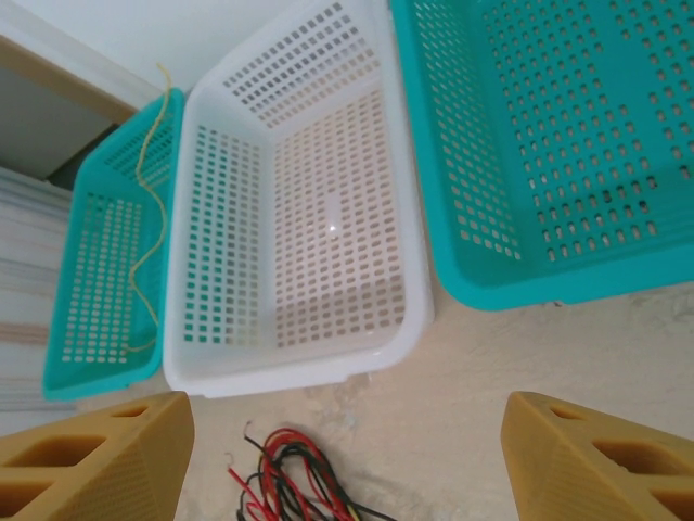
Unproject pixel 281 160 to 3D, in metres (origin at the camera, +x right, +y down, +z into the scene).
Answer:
(-0.077, -0.119, 0.521)

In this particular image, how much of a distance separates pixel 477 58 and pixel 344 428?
358mm

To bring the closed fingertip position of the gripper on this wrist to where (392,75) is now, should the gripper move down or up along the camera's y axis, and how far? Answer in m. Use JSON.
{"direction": "up", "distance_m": 0.168}

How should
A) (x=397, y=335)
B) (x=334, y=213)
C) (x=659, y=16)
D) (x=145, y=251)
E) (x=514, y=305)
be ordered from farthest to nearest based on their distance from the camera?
(x=145, y=251), (x=334, y=213), (x=659, y=16), (x=397, y=335), (x=514, y=305)

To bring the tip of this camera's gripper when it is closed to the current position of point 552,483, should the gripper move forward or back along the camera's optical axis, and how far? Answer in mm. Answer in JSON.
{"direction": "back", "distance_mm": 20}

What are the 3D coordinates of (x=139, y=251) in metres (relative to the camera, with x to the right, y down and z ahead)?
(-0.319, -0.010, 0.661)

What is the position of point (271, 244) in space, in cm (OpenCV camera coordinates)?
(-8.3, -1.5, 49.0)

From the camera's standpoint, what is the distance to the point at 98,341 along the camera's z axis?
1.910ft

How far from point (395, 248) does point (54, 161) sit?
3.633 m

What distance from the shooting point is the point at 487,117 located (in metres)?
0.363

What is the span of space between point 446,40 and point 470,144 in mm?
105

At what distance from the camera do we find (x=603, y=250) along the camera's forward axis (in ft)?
0.968

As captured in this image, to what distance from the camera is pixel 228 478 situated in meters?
0.450

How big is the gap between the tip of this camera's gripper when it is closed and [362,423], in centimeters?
30.2

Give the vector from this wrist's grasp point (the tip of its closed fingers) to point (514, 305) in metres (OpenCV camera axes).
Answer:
(0.088, -0.009, 0.128)

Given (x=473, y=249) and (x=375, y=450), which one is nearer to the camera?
(x=473, y=249)

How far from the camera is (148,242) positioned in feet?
2.176

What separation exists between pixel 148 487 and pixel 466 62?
0.393 metres

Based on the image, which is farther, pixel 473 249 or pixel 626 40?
pixel 626 40

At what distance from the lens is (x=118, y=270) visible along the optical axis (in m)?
0.632

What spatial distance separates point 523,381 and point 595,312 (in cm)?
7.0

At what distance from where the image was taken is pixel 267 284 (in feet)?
1.553

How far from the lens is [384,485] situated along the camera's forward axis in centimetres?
34.8

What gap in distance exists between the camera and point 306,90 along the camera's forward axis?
0.485m

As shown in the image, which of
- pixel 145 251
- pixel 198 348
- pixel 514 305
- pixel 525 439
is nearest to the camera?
pixel 525 439

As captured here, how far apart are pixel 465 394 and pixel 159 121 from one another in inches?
19.31
